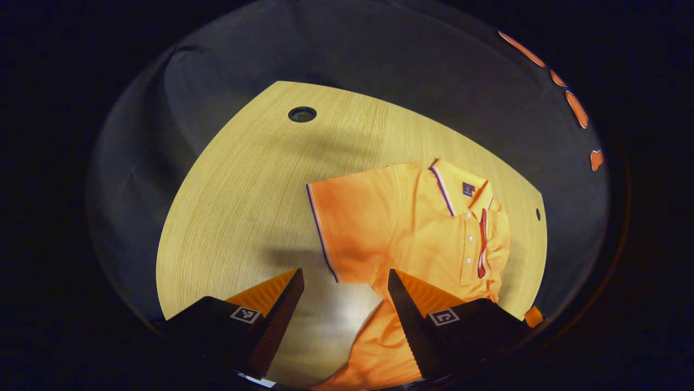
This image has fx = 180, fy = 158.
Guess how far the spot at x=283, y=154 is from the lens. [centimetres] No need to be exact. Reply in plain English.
Roughly 25 cm from the viewpoint.
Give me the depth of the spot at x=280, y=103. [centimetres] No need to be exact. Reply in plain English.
Around 29 cm.
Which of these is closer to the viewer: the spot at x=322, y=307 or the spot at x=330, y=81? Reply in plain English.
the spot at x=322, y=307
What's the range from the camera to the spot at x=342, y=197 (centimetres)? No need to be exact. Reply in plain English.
The depth is 24 cm.
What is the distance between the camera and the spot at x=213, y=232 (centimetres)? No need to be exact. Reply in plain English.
Its depth is about 18 cm.
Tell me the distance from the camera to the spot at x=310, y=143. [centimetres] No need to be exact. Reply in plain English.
Estimated at 26 cm.
